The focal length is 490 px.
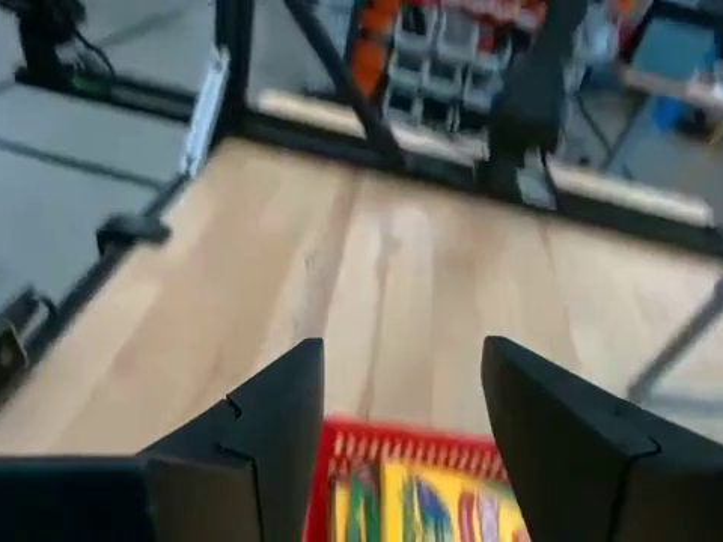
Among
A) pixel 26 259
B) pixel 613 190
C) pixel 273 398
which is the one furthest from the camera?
pixel 26 259

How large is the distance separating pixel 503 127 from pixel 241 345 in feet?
1.372

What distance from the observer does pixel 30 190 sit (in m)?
1.677

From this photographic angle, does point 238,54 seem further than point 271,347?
Yes

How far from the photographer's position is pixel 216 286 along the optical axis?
1.382 ft

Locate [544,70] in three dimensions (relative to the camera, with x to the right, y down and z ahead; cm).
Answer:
(20.3, -22.3, 54.3)

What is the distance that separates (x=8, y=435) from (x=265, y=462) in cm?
31.2

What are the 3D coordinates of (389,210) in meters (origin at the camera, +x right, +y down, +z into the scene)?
(0.033, -0.073, 0.583)

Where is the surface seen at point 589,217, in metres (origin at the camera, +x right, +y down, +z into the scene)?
(0.301, -0.071, 0.647)

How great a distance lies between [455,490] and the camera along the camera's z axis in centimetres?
27.7

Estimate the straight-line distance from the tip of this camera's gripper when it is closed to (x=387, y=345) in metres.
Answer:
0.307

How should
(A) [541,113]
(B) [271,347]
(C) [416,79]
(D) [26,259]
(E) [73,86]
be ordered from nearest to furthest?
1. (B) [271,347]
2. (A) [541,113]
3. (E) [73,86]
4. (D) [26,259]
5. (C) [416,79]

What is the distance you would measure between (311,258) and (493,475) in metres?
0.265

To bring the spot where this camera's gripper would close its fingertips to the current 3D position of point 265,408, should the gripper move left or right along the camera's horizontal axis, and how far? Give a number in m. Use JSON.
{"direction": "left", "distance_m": 0.023}

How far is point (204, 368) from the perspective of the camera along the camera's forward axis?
356 millimetres

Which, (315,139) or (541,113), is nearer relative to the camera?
(541,113)

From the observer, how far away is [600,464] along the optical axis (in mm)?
63

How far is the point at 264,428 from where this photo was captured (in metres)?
0.065

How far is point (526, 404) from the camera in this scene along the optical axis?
83mm

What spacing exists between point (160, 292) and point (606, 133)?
3535 mm

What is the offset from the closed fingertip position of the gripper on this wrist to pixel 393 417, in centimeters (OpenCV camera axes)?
(1.5, 8.9, 24.9)

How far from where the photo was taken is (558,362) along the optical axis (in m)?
0.443

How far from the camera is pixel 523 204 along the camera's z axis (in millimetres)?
648

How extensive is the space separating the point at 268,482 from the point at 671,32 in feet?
7.447

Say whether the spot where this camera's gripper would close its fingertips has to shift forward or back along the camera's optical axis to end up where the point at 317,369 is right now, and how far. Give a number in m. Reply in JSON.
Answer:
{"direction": "back", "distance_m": 0.019}

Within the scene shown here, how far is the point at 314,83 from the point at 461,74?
0.935 meters

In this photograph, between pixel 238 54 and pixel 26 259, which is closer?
pixel 238 54
